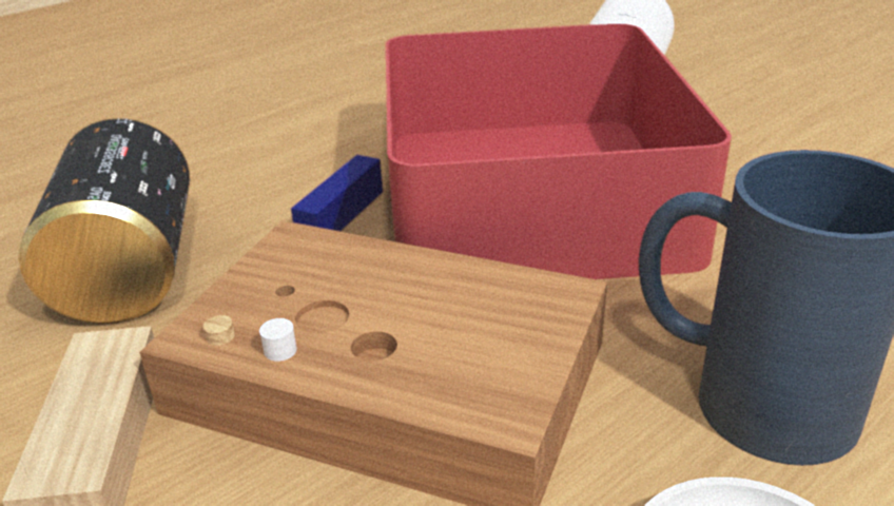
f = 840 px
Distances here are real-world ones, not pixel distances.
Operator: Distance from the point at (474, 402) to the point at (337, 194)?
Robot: ~21 cm
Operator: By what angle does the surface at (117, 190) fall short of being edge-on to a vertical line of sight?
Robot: ~64 degrees
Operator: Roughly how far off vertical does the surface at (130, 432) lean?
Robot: ~0 degrees
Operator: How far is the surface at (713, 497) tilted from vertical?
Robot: ~18 degrees
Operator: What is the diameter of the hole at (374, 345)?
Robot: ~2 cm
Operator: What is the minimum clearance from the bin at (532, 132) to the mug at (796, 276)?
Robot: ~6 cm
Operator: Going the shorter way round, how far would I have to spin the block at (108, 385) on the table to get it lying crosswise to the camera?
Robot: ~84 degrees
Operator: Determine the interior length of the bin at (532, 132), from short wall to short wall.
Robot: ~20 cm
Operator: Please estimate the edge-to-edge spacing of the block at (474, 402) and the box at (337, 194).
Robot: ~3 cm
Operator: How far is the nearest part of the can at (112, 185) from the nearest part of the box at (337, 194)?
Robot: ~6 cm
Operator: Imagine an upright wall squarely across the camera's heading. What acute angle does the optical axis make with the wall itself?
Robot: ~57 degrees
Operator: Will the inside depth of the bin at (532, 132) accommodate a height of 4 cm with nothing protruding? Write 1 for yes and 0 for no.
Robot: 1
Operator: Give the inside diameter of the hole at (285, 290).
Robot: ~1 cm
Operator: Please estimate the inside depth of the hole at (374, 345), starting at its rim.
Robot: ~1 cm
